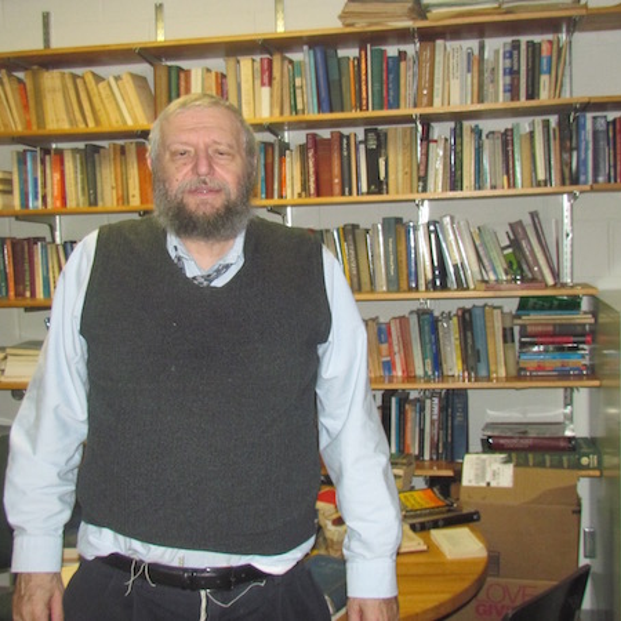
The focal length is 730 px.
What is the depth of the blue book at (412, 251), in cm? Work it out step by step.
Edges: (410, 221), (412, 291)
True size ≈ 27.1 cm
Size in pixels = sqrt((412 - 410)^2 + (291 - 221)^2) = 70 px
Depth = focal length * true size / size in pixels = 730 * 27.1 / 70 = 282.6 cm
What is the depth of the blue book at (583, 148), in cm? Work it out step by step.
Edges: (583, 113), (582, 184)
True size ≈ 26.1 cm
Size in pixels = sqrt((583 - 582)^2 + (184 - 113)^2) = 71 px
Depth = focal length * true size / size in pixels = 730 * 26.1 / 71 = 268.4 cm
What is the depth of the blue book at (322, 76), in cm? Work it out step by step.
Edges: (318, 46), (325, 113)
True size ≈ 25.5 cm
Size in pixels = sqrt((325 - 318)^2 + (113 - 46)^2) = 67 px
Depth = focal length * true size / size in pixels = 730 * 25.5 / 67 = 277.8 cm
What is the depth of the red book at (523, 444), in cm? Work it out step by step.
Edges: (482, 443), (575, 445)
True size ≈ 34.8 cm
Size in pixels = sqrt((575 - 482)^2 + (445 - 443)^2) = 93 px
Depth = focal length * true size / size in pixels = 730 * 34.8 / 93 = 273.2 cm
